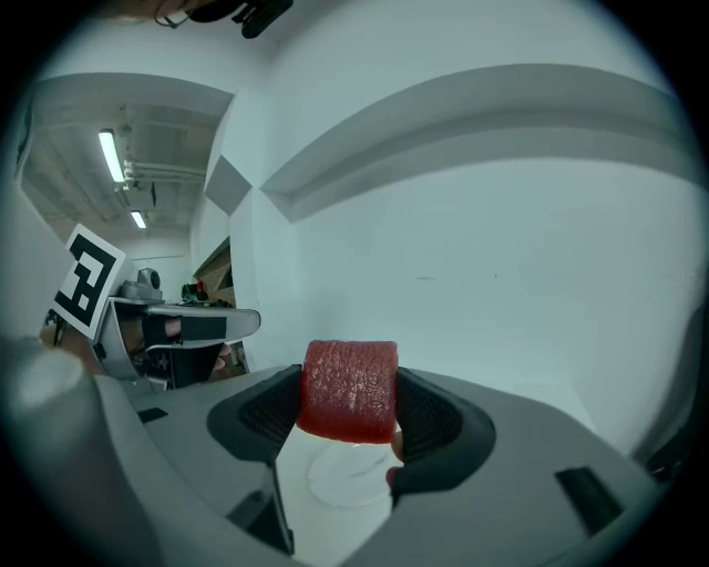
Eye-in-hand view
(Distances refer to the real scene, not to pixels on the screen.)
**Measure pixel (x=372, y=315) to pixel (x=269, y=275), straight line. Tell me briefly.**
They're about 45.9 cm apart.

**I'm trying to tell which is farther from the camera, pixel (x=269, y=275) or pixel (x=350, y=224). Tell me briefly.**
Pixel (x=269, y=275) is further.

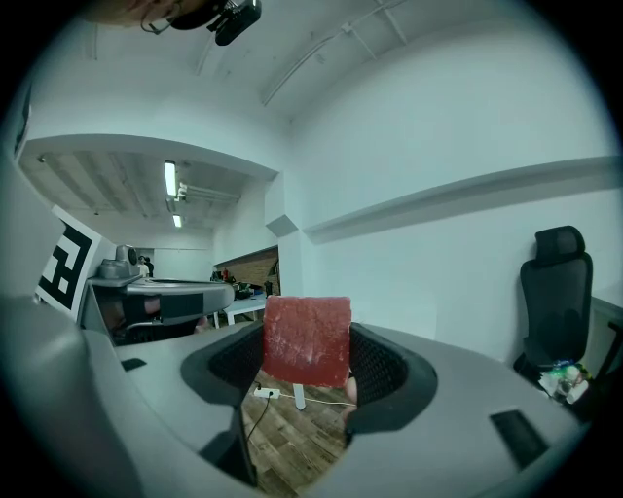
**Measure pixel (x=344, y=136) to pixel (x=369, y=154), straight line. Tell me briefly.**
They're about 34.6 cm apart.

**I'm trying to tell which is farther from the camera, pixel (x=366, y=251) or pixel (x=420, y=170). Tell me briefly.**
Pixel (x=366, y=251) is further.

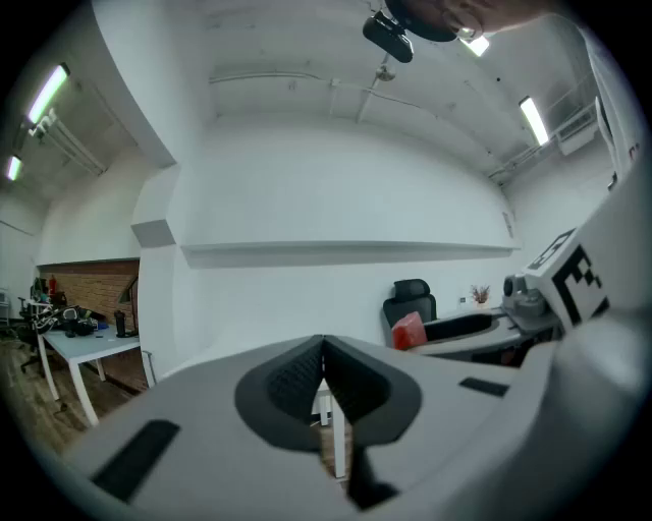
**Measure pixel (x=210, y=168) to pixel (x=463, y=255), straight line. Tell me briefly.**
They're about 287.9 cm apart.

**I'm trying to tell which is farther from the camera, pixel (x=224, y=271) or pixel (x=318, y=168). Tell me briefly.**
Pixel (x=318, y=168) is further.

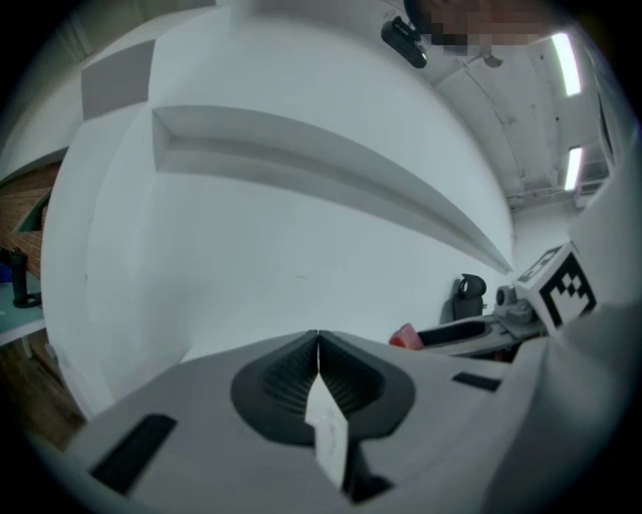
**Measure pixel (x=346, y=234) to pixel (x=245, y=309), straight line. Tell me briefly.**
They're about 42.8 cm apart.

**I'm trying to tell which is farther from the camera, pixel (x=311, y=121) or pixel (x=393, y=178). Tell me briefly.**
Pixel (x=393, y=178) is further.

